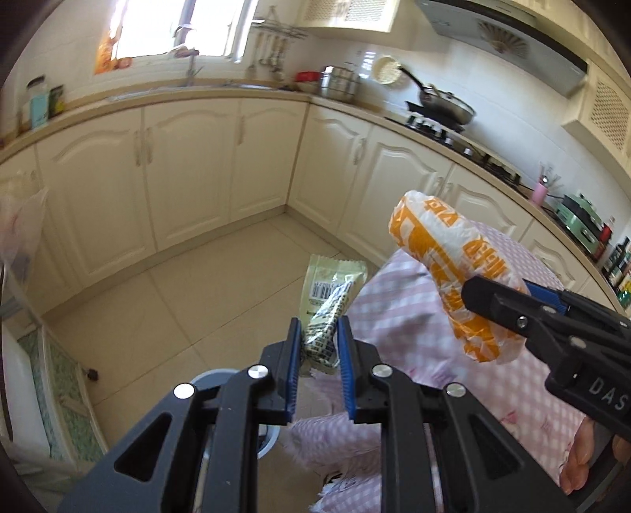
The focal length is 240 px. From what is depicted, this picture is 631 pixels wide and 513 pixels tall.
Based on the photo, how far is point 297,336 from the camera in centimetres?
10.7

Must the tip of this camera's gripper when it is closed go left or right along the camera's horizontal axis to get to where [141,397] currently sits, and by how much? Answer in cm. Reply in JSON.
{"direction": "left", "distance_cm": 60.7}

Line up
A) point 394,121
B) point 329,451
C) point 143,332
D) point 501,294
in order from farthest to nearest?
point 394,121, point 143,332, point 329,451, point 501,294

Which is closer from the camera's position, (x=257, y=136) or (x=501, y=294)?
(x=501, y=294)

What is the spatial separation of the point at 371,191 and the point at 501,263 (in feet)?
3.58

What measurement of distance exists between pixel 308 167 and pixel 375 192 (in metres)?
0.43

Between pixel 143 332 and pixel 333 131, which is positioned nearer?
pixel 143 332

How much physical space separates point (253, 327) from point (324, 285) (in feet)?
2.84

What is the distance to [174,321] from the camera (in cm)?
83.8

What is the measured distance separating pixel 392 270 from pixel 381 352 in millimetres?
107

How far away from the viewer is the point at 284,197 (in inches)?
58.05

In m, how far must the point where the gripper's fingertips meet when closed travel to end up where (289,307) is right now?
0.94

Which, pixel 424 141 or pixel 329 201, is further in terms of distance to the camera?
pixel 329 201

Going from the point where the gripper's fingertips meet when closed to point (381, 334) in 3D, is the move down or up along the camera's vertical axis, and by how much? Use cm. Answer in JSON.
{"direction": "down", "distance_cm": 5.4}

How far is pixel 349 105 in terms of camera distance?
108.5 centimetres

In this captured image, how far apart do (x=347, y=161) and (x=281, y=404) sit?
1.21 meters

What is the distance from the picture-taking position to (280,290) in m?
1.11

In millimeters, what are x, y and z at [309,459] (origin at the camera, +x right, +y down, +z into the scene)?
(-19, 450, 423)

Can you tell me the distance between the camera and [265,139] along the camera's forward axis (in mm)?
1070

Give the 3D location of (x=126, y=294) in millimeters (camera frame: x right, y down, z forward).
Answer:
(-862, 141, 834)

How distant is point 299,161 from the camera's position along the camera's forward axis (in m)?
1.32

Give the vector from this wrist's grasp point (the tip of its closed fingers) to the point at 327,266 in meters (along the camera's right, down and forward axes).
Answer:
(0.006, -0.033, 0.027)

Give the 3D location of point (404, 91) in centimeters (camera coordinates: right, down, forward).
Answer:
(56.3, -111.4, 120.9)

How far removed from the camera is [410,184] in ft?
3.21

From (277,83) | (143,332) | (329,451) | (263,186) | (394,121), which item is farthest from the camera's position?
(277,83)

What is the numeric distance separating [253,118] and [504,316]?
115.3cm

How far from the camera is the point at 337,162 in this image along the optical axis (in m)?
1.17
